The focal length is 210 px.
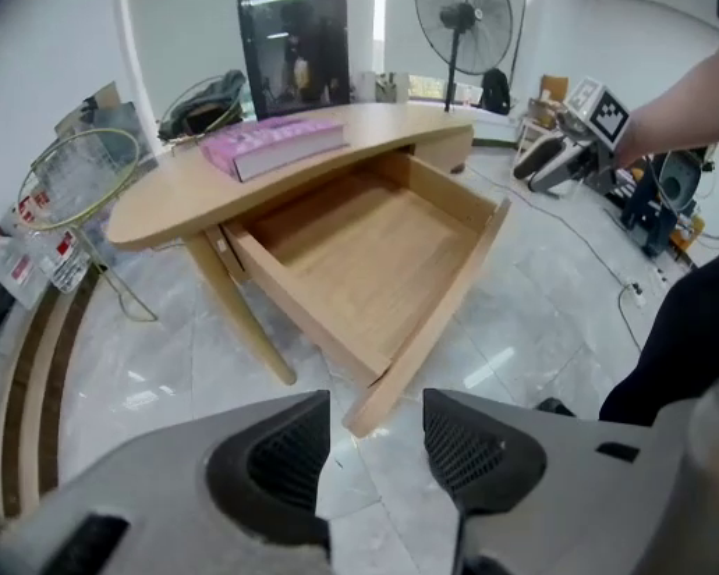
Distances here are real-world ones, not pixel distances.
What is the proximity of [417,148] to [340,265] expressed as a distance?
0.960 feet

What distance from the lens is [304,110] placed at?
2.257ft

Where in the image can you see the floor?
[371,482]

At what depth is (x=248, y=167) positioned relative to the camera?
0.198m

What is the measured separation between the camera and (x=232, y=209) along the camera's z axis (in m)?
0.185

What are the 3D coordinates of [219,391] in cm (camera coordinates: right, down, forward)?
(-39.0, 28.6, 49.1)

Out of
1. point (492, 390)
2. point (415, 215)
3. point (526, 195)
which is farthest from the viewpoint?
point (526, 195)

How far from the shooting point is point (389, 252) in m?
0.307

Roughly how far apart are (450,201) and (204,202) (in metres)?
0.376

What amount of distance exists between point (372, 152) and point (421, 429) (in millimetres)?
567

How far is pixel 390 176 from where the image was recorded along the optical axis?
408 millimetres

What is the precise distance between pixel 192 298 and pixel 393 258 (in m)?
0.791

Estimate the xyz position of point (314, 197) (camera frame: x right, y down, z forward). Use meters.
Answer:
(-0.084, -0.166, 0.366)

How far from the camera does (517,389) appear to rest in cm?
45.2

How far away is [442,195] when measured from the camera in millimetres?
356

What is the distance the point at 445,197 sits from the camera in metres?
0.355

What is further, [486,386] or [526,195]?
[526,195]

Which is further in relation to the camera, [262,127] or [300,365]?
[300,365]
